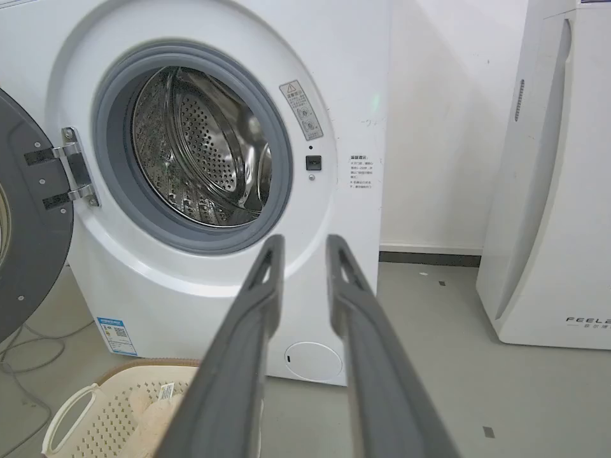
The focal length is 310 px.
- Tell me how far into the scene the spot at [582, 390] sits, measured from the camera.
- 616 mm.
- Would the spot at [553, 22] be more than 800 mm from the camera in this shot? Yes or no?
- No.
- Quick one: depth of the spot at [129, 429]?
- 557 mm.
